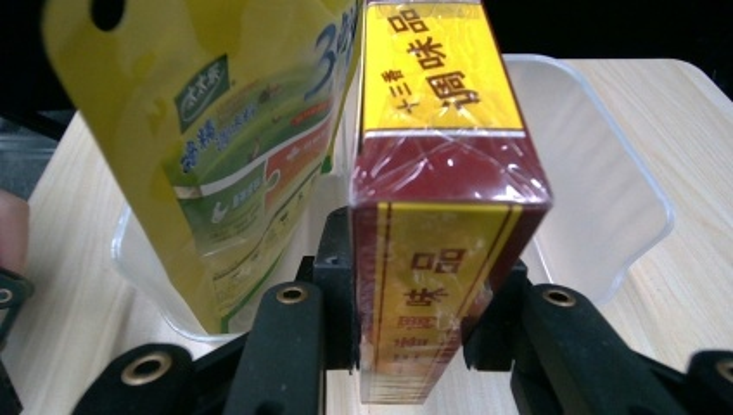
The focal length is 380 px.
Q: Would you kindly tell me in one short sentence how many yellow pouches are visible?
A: There is one yellow pouch visible.
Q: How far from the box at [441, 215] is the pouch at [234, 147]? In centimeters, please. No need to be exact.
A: 7 centimetres.
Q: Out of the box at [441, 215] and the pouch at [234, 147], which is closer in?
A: The box.
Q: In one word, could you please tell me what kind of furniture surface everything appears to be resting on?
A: Table
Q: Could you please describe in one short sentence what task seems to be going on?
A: The gripper seems to be picking up or placing a dark red and yellow box at a clear plastic container.
